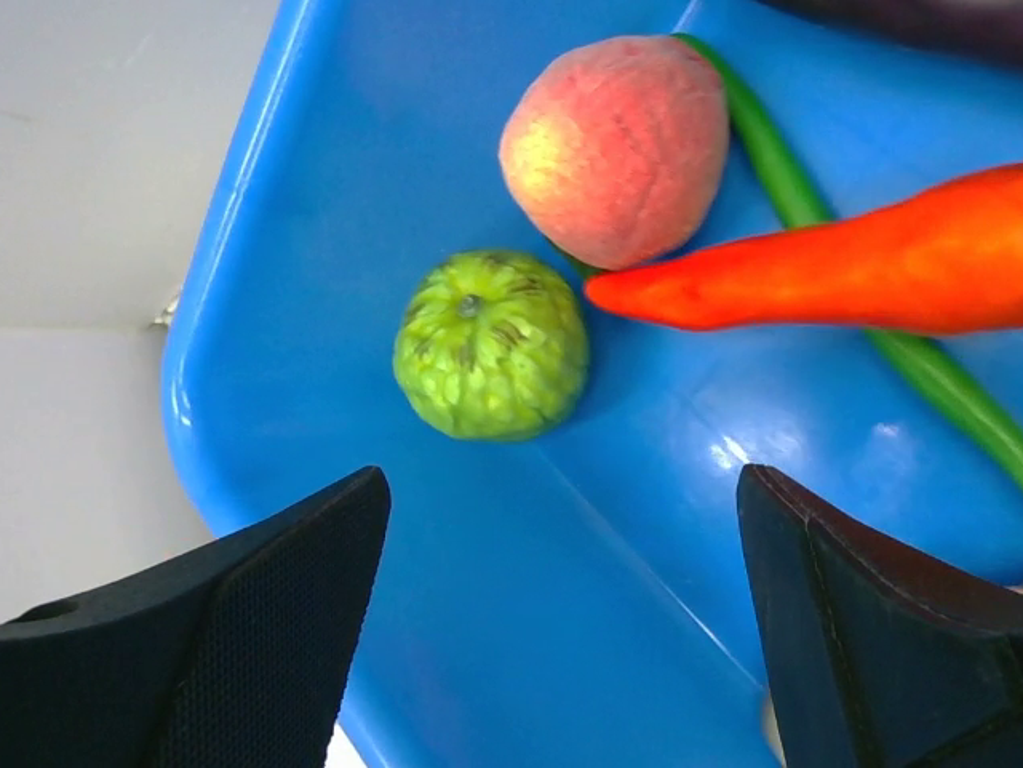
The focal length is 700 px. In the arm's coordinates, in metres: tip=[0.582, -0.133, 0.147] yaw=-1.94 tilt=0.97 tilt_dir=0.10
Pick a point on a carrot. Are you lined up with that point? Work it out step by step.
Carrot: pixel (977, 256)
Going straight down, the gripper lands at: (751, 430)
Error right in the image ≈ 0.074 m
Error up in the image ≈ 0.050 m
Image right, in the arm's axes = (cos(yaw), sin(yaw)) = (cos(-1.94), sin(-1.94)) = (-0.361, -0.933)
Image up, in the arm's axes = (-sin(yaw), cos(yaw)) = (0.933, -0.361)
Move = error right × image right + error up × image up = 0.074 × (-0.361, -0.933) + 0.050 × (0.933, -0.361) = (0.020, -0.087) m
Goal = tip + move = (0.582, -0.133) + (0.020, -0.087) = (0.602, -0.220) m
Length of the move = √(0.020² + (-0.087)²) = 0.089 m
Lined up (within 0.02 m)? 0.089 ≥ 0.02, so no
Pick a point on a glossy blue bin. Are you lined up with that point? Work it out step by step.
Glossy blue bin: pixel (558, 647)
Going straight down, the gripper lands at: (751, 430)
Error right in the image ≈ -0.049 m
Error up in the image ≈ -0.073 m
Image right, in the arm's axes = (cos(yaw), sin(yaw)) = (cos(-1.94), sin(-1.94)) = (-0.361, -0.933)
Image up, in the arm's axes = (-sin(yaw), cos(yaw)) = (0.933, -0.361)
Move = error right × image right + error up × image up = -0.049 × (-0.361, -0.933) + (-0.073) × (0.933, -0.361) = (-0.050, 0.072) m
Goal = tip + move = (0.582, -0.133) + (-0.050, 0.072) = (0.532, -0.061) m
Length of the move = √((-0.050)² + 0.072²) = 0.088 m
Lined up (within 0.02 m)? 0.088 ≥ 0.02, so no
